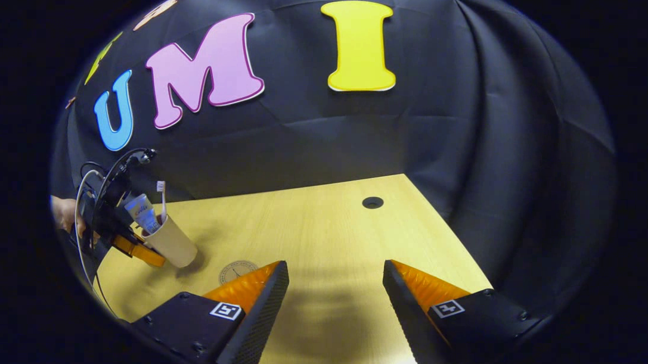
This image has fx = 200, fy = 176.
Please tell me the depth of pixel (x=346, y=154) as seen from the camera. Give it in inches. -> I'd say 21.1 inches.
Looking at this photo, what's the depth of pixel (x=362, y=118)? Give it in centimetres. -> Maybe 46.7 centimetres.
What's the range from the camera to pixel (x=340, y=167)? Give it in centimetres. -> Pixel (x=340, y=167) sits about 56.4 centimetres away.
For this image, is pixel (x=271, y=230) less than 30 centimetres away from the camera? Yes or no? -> no
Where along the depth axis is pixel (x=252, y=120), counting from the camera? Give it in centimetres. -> It's roughly 44.9 centimetres from the lens.
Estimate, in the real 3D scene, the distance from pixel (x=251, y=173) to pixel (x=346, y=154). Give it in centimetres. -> Close to 29.1 centimetres.
